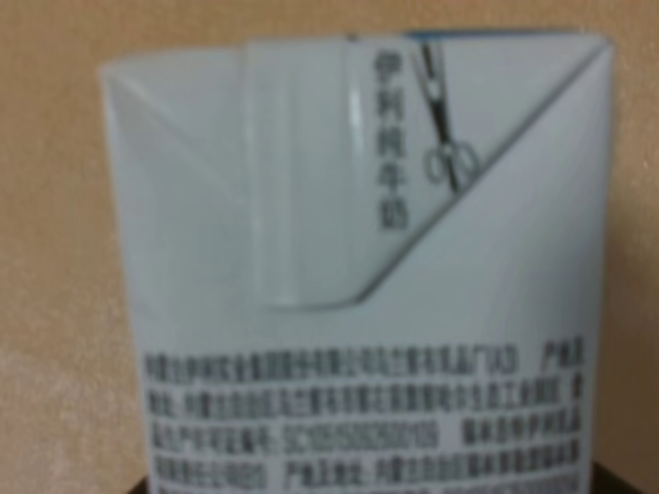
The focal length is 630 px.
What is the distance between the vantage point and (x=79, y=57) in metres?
0.143

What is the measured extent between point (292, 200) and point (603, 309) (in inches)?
4.40

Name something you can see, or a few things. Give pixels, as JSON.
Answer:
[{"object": "carton", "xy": [350, 279]}]

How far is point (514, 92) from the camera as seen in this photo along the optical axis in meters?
0.066

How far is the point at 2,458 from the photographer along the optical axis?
159mm

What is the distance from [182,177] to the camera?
66 millimetres

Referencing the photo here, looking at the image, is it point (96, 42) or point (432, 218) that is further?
point (96, 42)

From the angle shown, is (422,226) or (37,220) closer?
(422,226)

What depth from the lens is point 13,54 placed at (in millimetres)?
143

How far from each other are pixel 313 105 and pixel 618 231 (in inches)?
4.33

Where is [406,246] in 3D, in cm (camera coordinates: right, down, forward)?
(0.8, 0.0, 6.8)

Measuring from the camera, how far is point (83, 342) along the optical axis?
6.07 inches

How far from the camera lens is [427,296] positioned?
0.224ft

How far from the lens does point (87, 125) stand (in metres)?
0.146

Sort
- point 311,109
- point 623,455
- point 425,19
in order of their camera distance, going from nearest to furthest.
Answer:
point 311,109 < point 623,455 < point 425,19

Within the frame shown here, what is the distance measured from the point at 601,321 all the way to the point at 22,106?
0.471 ft

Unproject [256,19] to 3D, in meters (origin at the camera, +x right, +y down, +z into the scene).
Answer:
(-0.017, -0.051, 0.142)

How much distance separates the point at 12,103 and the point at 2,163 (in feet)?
0.046
